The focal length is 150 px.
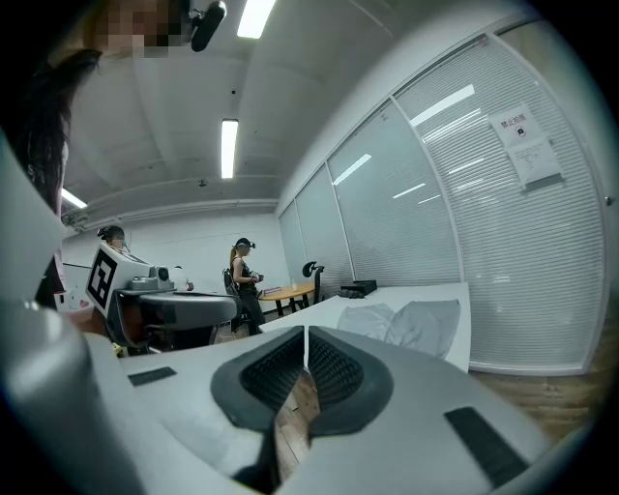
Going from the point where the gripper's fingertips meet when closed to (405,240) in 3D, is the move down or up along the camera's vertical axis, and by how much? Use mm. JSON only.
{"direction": "up", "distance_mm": 138}

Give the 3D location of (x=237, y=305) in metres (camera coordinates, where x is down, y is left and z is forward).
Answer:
(0.058, 0.078, 0.142)

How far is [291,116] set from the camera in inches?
77.97

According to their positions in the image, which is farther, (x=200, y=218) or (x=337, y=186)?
(x=200, y=218)

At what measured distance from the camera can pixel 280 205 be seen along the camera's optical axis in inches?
124.28

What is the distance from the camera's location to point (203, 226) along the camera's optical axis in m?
2.846

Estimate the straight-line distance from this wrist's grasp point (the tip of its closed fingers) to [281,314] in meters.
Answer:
2.076

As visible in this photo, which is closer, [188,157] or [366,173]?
[366,173]

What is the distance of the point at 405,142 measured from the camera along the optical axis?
889 millimetres

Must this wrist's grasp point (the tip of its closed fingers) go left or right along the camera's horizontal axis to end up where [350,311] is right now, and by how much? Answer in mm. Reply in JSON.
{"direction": "right", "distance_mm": 252}

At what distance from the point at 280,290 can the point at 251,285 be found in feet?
1.741

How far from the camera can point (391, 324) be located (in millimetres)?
555

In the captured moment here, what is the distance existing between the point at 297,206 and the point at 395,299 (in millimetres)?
2208

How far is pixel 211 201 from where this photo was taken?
8.402 ft

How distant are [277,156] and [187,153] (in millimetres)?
1785

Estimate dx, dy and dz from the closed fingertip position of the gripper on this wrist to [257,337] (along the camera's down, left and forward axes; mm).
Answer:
(6, 28, -20)

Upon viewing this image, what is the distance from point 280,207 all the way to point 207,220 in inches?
67.08

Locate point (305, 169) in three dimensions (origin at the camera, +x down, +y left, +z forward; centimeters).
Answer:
(-128.0, 8.0, 213.7)

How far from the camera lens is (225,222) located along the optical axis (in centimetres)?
305.9

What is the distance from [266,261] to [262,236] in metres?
0.600

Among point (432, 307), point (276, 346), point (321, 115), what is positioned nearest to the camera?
point (276, 346)

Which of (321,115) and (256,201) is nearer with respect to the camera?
(321,115)

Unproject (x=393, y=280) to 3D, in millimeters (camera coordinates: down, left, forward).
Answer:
(274, -752, 1211)

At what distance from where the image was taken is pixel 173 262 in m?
2.458

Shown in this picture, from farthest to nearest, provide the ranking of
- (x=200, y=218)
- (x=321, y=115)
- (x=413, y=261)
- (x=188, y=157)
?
(x=200, y=218)
(x=188, y=157)
(x=321, y=115)
(x=413, y=261)

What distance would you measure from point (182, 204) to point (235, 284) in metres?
2.273

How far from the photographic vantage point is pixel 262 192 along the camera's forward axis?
10.893ft
